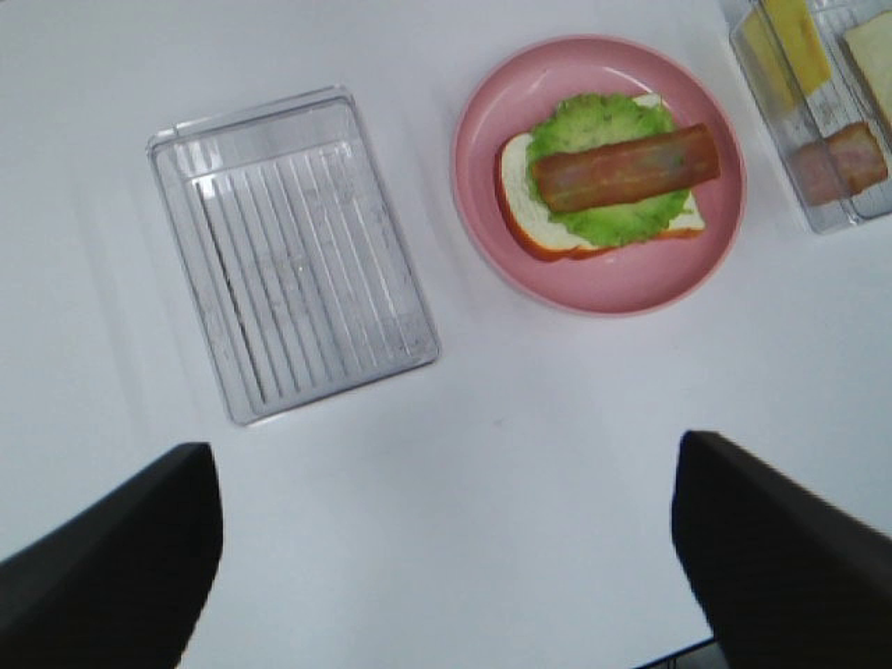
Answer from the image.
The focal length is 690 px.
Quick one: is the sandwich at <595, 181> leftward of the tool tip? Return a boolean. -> false
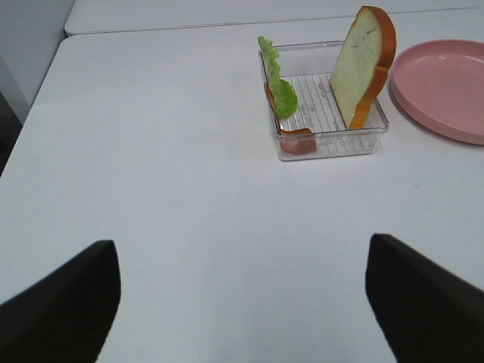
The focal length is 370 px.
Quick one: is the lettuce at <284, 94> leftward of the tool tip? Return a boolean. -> false
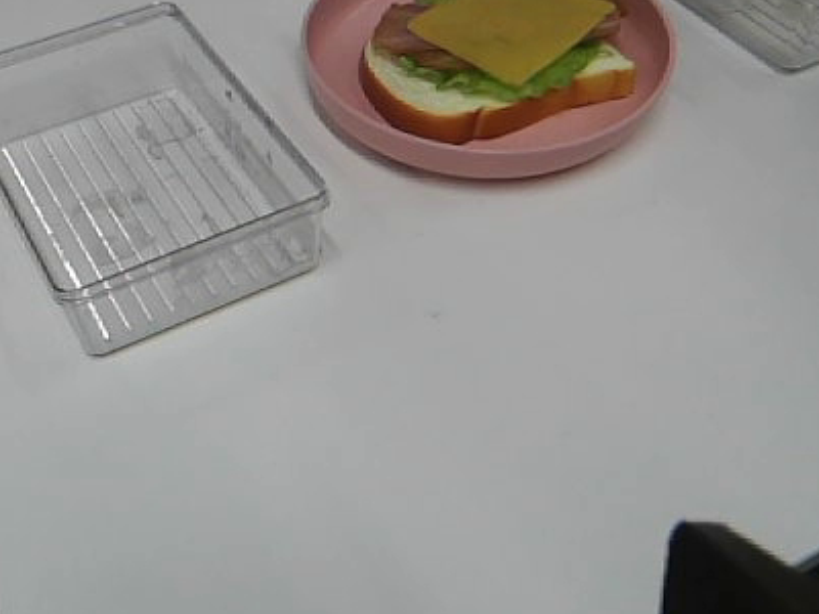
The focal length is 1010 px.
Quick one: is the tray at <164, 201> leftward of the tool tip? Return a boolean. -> true
